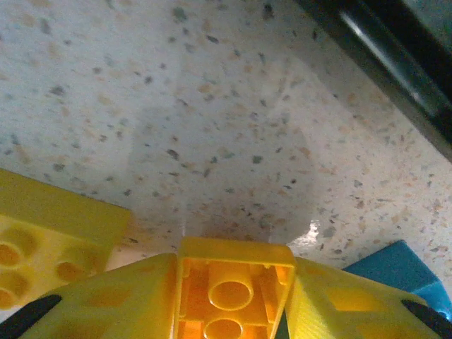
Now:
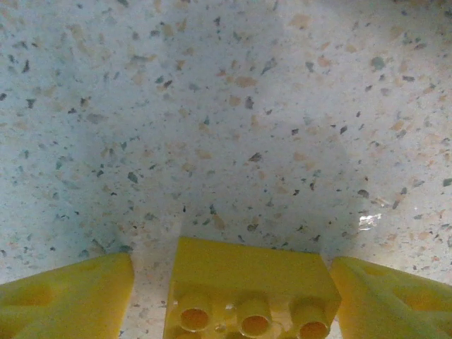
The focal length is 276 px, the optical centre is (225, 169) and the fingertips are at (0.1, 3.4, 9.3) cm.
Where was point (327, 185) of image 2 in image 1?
[135, 137]
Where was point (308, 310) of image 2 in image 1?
[72, 252]
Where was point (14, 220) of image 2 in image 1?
out of view
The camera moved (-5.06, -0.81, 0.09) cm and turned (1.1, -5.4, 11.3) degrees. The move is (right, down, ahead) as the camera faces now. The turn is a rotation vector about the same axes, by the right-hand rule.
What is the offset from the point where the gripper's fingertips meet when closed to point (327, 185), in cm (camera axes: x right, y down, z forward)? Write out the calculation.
Same point in image 1: (135, 137)
Lens distortion: small
With the camera's turn undone = (135, 137) rotated by (-1.1, 5.4, -11.3) degrees = (159, 158)
Shift in x = 159 - 327 = -168 px
Pixels from centre = 159 - 225 = -66 px
Depth = (focal length * move right - pixels from centre * move ahead) / shift = (276 * (-5.06) - (-66) * 0.09) / (-168) = (-1396.56 - (-5.94)) / (-168) = -1390.62 / (-168) = 8.3 cm
Right of the camera = (x - centre x) * depth / focal length = (327 - 225) * 8.3 / 276 = 3.1 cm
Down from the camera = (y - centre y) * depth / focal length = (185 - 169) * 8.3 / 276 = 0.5 cm
Offset = (right, down, depth) - fingertips = (3.1, 0.5, 8.3) - (0.1, 3.4, 9.3) = (3.0, -2.9, -1.0) cm
Between the fingers? no
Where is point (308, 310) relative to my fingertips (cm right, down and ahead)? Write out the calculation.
Same point in image 1: (72, 252)
Lens distortion: small
With the camera's turn undone = (72, 252) rotated by (-1.1, 5.4, -11.3) degrees = (122, 279)
Shift in x = 122 - 308 = -186 px
Pixels from centre = 122 - 225 = -103 px
Depth = (focal length * move right - pixels from centre * move ahead) / shift = (276 * (-5.06) - (-103) * 0.09) / (-186) = (-1396.56 - (-9.27)) / (-186) = -1387.29 / (-186) = 7.5 cm
Right of the camera = (x - centre x) * depth / focal length = (308 - 225) * 7.5 / 276 = 2.3 cm
Down from the camera = (y - centre y) * depth / focal length = (310 - 169) * 7.5 / 276 = 3.8 cm
Offset = (right, down, depth) - fingertips = (2.3, 3.8, 7.5) - (0.1, 3.4, 9.3) = (2.2, 0.4, -1.8) cm
Between the fingers? maybe
